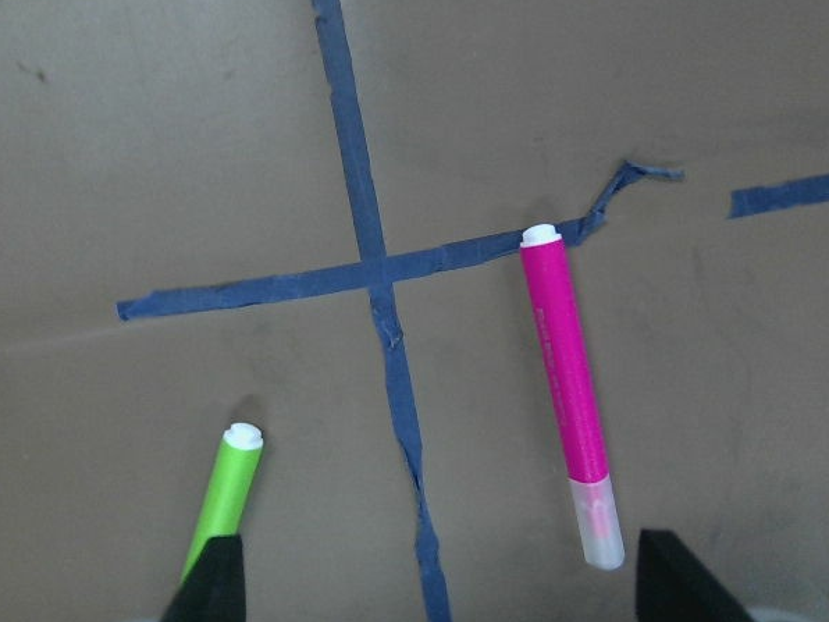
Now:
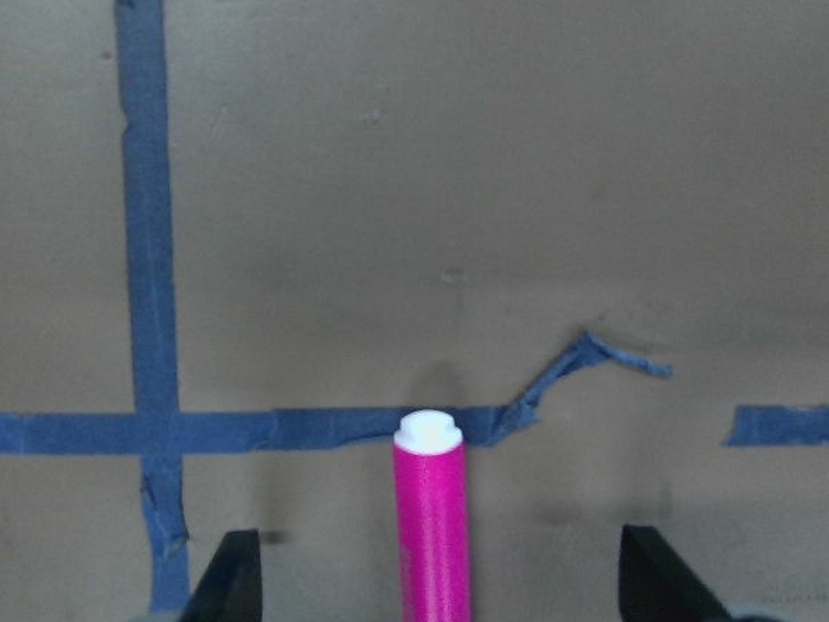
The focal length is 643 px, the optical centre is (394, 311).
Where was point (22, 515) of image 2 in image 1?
[304, 336]
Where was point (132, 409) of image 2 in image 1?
[359, 259]
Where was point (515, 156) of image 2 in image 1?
[562, 62]
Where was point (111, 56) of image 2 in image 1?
[318, 52]
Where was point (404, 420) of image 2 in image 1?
[524, 233]
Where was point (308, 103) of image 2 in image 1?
[434, 56]
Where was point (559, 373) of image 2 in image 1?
[614, 189]
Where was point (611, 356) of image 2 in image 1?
[645, 173]
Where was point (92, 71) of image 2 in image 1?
[308, 62]
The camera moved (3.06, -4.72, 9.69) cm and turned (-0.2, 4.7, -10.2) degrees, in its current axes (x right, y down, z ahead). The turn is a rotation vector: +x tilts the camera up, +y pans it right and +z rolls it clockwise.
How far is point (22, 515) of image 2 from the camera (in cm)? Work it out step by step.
Same point in image 1: (304, 336)
Lens distortion: small
Without the rotation = (304, 336) rotated by (0.2, -4.7, 10.2) degrees = (247, 313)
Disparity in x = 247 - 22 = 225 px
Pixels from centre = 247 - 394 = -147 px
Depth = (focal length * move right - pixels from centre * move ahead) / disparity = (643 * 3.06 - (-147) * 9.69) / 225 = (1967.58 - (-1424.43)) / 225 = 3392.01 / 225 = 15.1 cm
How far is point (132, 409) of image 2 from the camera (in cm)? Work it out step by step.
Same point in image 1: (359, 259)
Lens distortion: small
Without the rotation = (359, 259) rotated by (0.2, -4.7, 10.2) degrees = (316, 246)
Disparity in x = 316 - 132 = 184 px
Pixels from centre = 316 - 394 = -78 px
Depth = (focal length * move right - pixels from centre * move ahead) / disparity = (643 * 3.06 - (-78) * 9.69) / 184 = (1967.58 - (-755.82)) / 184 = 2723.4 / 184 = 14.8 cm
